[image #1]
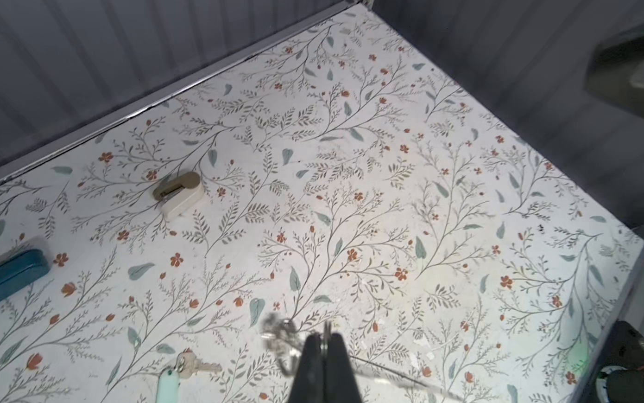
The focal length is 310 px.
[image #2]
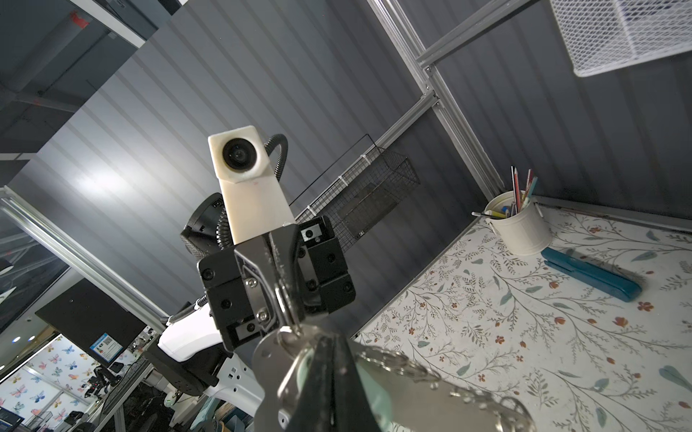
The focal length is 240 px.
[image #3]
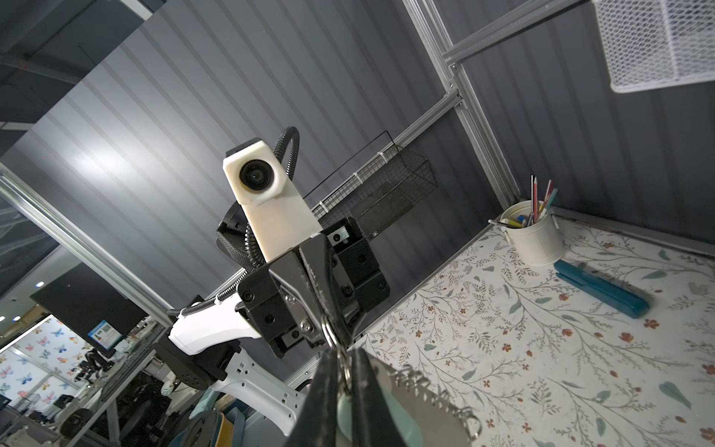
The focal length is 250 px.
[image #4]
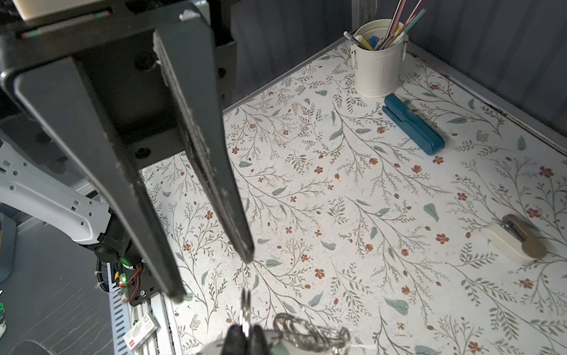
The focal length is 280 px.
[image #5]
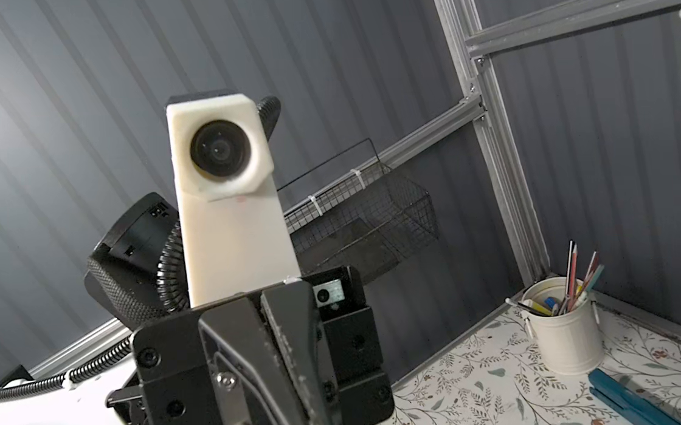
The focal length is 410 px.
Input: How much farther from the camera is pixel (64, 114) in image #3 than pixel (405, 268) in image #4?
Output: 9.2 centimeters
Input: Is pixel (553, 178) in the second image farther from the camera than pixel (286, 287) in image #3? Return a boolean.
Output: true
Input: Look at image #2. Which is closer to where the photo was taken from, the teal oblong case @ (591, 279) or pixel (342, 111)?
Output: the teal oblong case @ (591, 279)
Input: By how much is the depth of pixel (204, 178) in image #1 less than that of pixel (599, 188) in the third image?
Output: 8.3 centimeters
